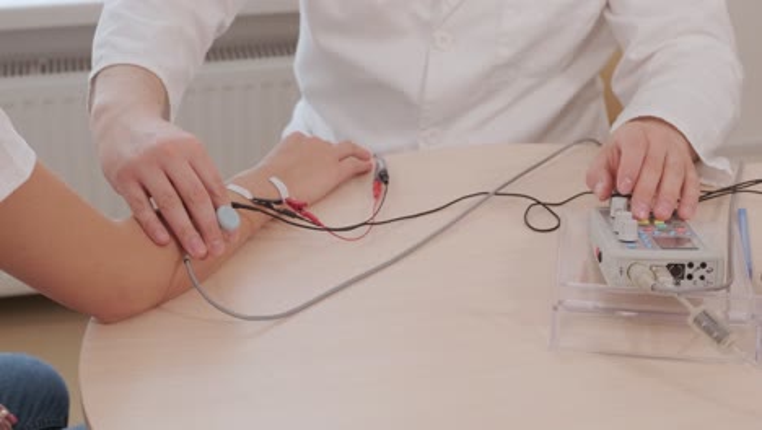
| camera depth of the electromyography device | 1.72 m |
